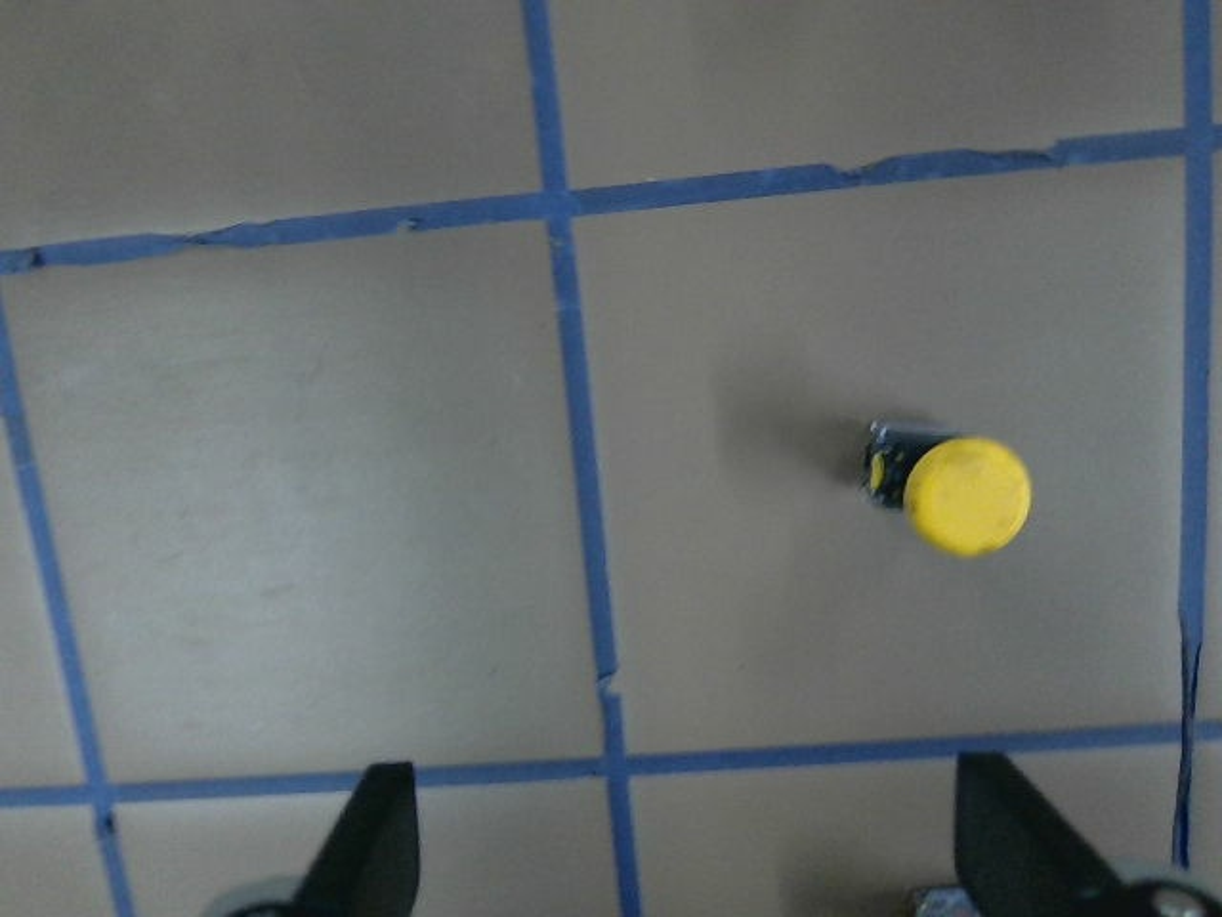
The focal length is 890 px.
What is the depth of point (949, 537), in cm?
28.2
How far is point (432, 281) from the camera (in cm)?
35.0
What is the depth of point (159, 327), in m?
0.36
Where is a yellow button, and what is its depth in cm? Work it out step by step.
Pixel: (969, 486)
Edge pixels: (909, 475), (1027, 515)
Apparent size = √((1027 - 909)² + (515 - 475)²) = 125 px
Physical size ≈ 3.9 cm
Distance = focal length · physical size / apparent size = 890 · 3.9 / 125 = 27.8 cm
